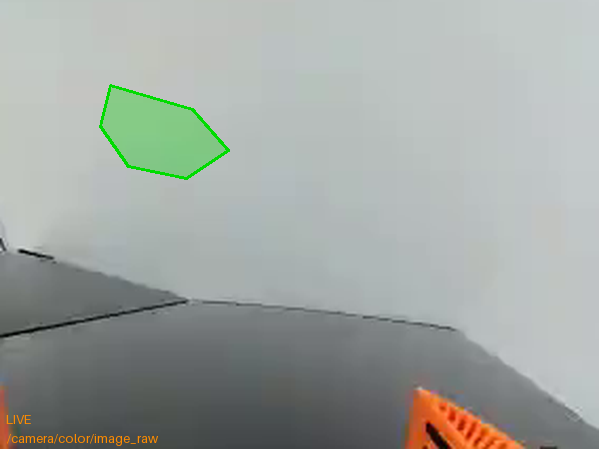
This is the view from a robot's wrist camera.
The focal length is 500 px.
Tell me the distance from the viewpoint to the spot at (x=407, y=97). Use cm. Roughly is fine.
93 cm

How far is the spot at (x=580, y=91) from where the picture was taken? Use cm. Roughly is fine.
89 cm

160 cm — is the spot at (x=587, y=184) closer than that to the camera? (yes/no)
yes

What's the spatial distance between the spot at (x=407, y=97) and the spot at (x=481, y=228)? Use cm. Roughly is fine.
25 cm

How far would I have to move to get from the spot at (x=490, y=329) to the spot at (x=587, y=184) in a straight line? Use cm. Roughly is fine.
27 cm

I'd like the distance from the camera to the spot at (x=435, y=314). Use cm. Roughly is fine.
89 cm

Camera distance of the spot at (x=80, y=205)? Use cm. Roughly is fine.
100 cm

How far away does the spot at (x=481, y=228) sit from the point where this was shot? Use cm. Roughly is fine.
89 cm

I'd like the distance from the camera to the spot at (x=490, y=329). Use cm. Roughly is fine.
87 cm

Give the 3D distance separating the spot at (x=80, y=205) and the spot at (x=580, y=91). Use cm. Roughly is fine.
89 cm

